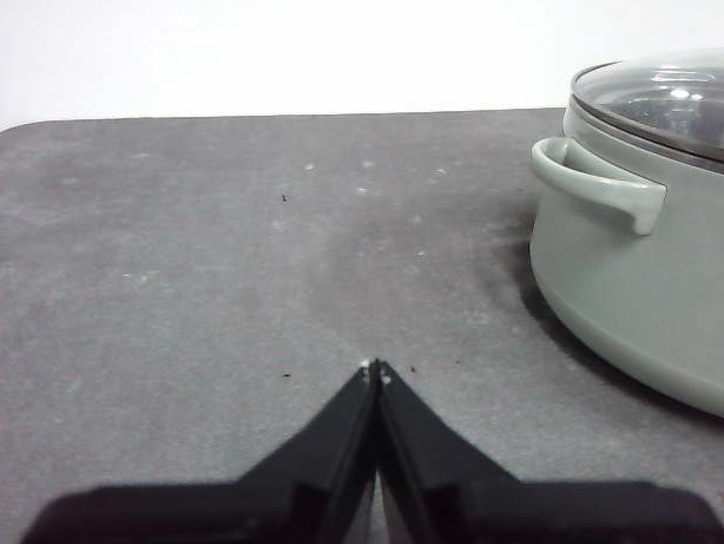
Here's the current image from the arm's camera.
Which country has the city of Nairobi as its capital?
Kenya

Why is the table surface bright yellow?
The table surface is actually grey, not yellow.

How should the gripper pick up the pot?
Grip it firmly by its side handles and keep it level.

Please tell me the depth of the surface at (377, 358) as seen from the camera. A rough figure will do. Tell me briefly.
I'd say 32 cm.

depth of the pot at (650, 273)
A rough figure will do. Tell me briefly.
25 cm, roughly.

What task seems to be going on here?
Possibly moving or opening a pot; it's not clear yet.

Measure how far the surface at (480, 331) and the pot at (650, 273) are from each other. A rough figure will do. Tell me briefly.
It's about 11 cm.

